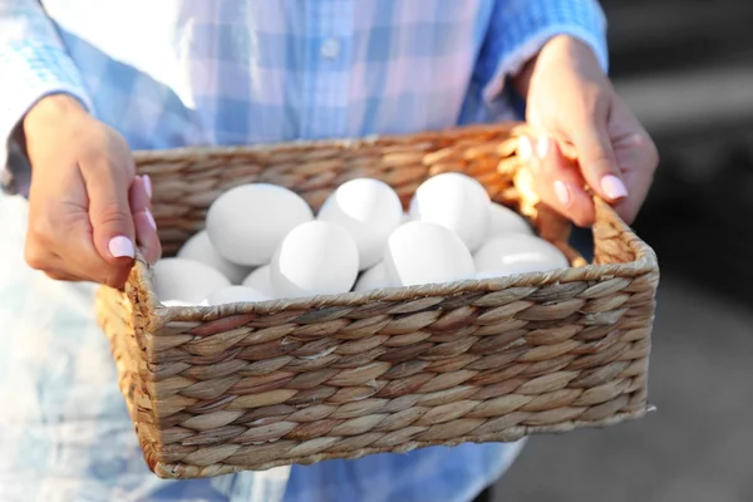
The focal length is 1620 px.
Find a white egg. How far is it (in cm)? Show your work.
Pixel: (254, 221)
Edge pixels: (210, 239), (305, 201)
Size in the image = √((305 - 210)² + (239 - 201)²) = 102 px
Real size ≈ 5.9 cm
Distance from the camera = focal length × real size / size in the image = 1620 × 5.9 / 102 = 93.7 cm
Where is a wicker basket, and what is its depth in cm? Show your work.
Pixel: (375, 334)
Edge pixels: (112, 341), (654, 308)
Size in the image = √((654 - 112)² + (341 - 308)²) = 543 px
Real size ≈ 27.3 cm
Distance from the camera = focal length × real size / size in the image = 1620 × 27.3 / 543 = 81.4 cm
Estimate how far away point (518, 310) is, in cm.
80.3
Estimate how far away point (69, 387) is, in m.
0.93
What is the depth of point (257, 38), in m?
0.93
